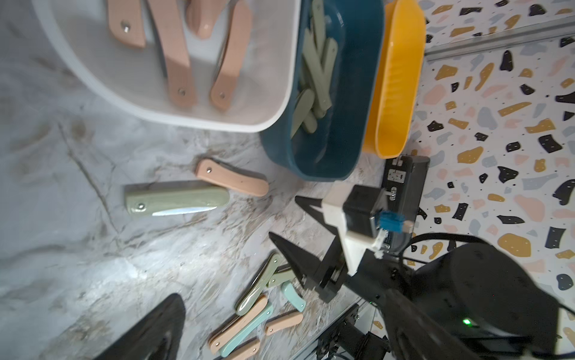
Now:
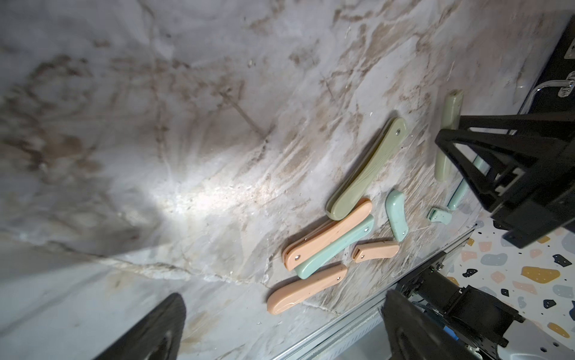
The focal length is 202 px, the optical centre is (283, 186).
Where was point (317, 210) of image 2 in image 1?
[230, 310]
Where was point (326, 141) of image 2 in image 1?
[228, 276]
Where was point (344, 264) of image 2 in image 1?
[258, 338]
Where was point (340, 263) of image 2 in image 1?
[255, 338]
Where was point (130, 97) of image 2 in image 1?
[128, 297]
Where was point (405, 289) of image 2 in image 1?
[325, 343]
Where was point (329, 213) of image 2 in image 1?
[236, 311]
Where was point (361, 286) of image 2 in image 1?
[281, 349]
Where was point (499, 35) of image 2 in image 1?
hidden
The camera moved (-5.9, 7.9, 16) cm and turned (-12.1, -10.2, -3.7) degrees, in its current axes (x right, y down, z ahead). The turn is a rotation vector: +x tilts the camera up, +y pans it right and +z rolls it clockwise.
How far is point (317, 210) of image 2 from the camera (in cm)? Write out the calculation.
In image 1: (230, 310)
Lens distortion: small, but non-square pixels can throw off triangulation
Depth: about 17.1 cm
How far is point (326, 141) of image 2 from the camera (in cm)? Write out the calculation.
In image 1: (228, 276)
Lens distortion: small, but non-square pixels can throw off triangulation
Depth: about 14.3 cm
